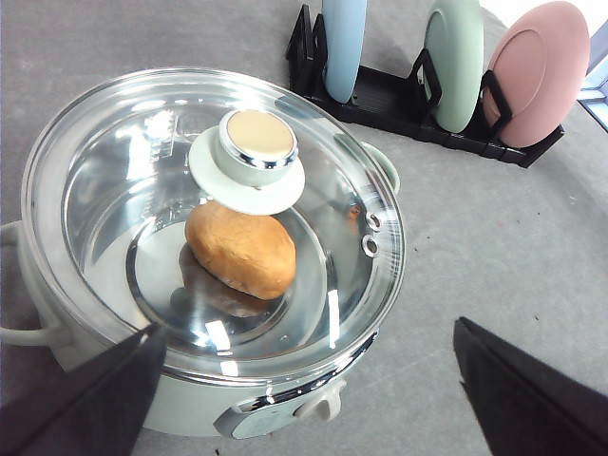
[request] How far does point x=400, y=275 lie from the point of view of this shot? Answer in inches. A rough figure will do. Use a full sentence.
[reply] The distance from the camera to point x=400, y=275 is 11 inches.
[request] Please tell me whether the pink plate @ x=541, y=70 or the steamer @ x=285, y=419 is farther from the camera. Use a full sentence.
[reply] Of the pink plate @ x=541, y=70 and the steamer @ x=285, y=419, the one sitting further away is the pink plate.
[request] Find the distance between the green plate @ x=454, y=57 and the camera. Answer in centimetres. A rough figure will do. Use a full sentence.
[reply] Along the camera's viewing axis, the green plate @ x=454, y=57 is 54 centimetres out.
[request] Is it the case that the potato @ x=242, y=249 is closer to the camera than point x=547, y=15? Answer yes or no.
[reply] Yes
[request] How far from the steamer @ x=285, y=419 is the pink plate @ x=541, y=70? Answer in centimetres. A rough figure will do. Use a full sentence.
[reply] The distance separating the pink plate @ x=541, y=70 and the steamer @ x=285, y=419 is roughly 55 centimetres.
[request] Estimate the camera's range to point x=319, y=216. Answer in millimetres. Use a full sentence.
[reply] Relative to the camera, point x=319, y=216 sits at a depth of 391 millimetres.
